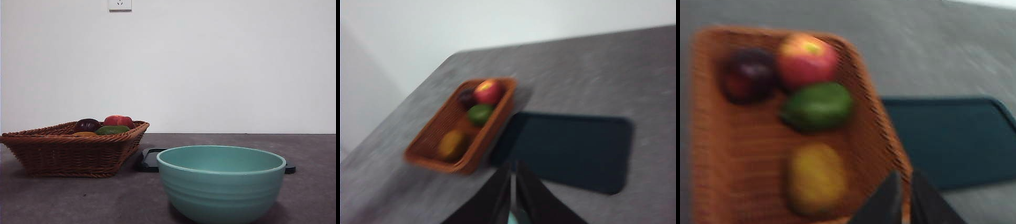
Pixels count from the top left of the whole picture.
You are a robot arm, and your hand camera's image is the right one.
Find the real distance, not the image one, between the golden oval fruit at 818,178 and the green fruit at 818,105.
Going straight from the golden oval fruit at 818,178 to the green fruit at 818,105 covers 98 millimetres.

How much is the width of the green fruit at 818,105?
To grasp the green fruit at 818,105, the gripper must open about 53 millimetres.

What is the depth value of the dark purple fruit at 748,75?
The image puts the dark purple fruit at 748,75 at a depth of 438 millimetres.

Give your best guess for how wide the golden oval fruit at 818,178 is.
The golden oval fruit at 818,178 is approximately 57 millimetres in width.

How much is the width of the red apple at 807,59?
Edge to edge, the red apple at 807,59 spans 72 millimetres.

